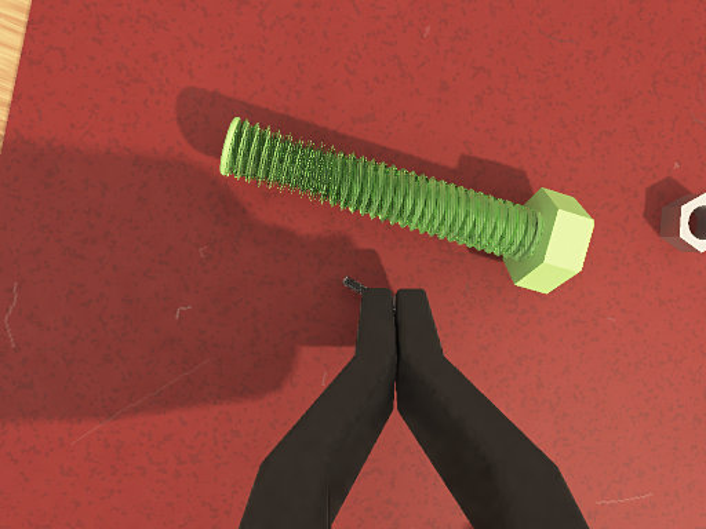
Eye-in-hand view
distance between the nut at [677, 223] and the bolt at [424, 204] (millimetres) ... 84
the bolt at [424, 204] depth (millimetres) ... 135
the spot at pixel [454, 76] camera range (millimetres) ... 154
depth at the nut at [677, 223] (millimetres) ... 158
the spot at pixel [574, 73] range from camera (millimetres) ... 159
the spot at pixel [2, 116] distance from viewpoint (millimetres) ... 138
